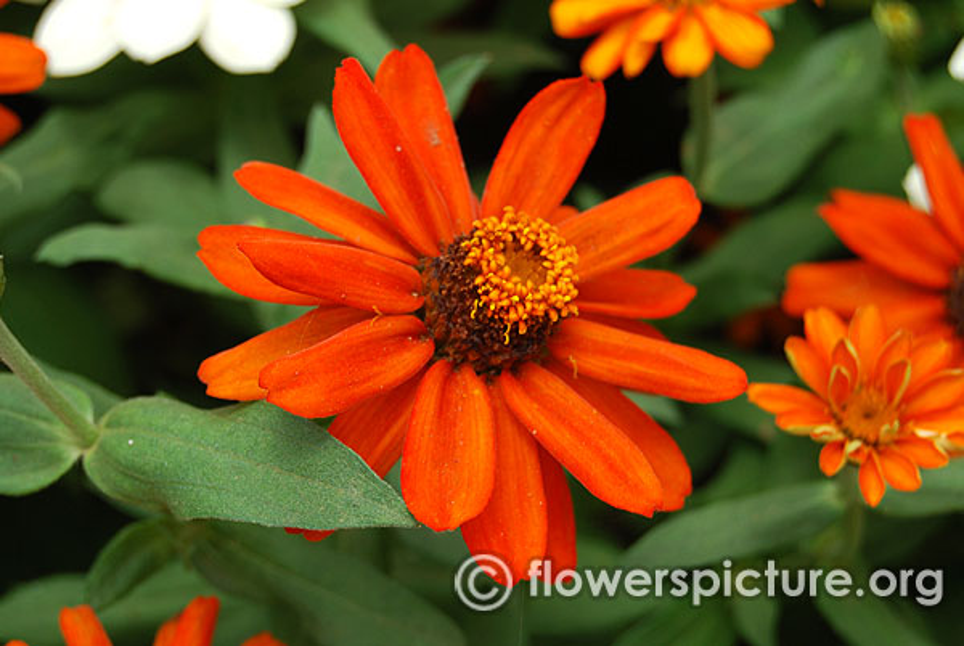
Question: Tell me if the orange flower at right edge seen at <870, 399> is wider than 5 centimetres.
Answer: No

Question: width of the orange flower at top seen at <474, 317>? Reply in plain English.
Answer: I'd say 6 centimetres.

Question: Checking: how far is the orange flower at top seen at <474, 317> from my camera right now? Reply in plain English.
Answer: Close to 17 centimetres.

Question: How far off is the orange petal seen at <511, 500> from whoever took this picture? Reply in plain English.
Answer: Approximately 17 centimetres.

